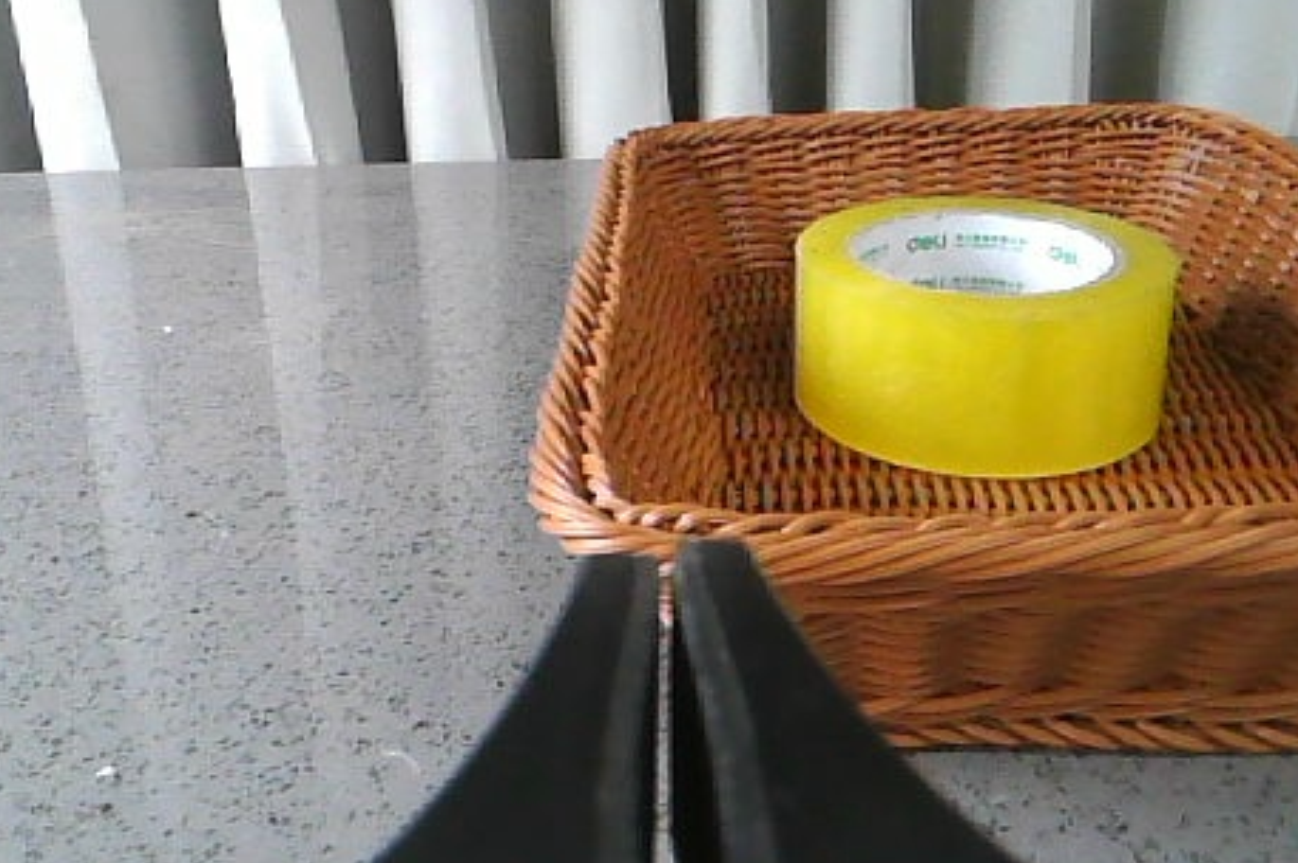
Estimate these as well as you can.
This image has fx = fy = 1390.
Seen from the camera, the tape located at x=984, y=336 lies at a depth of 0.375 m.
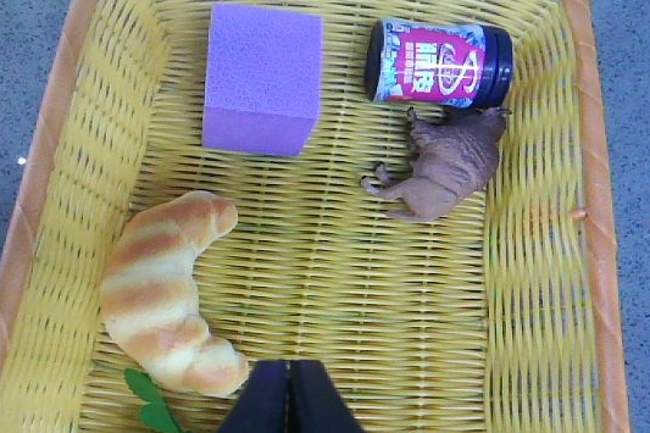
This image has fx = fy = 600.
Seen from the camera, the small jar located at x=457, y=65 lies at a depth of 0.349 m.
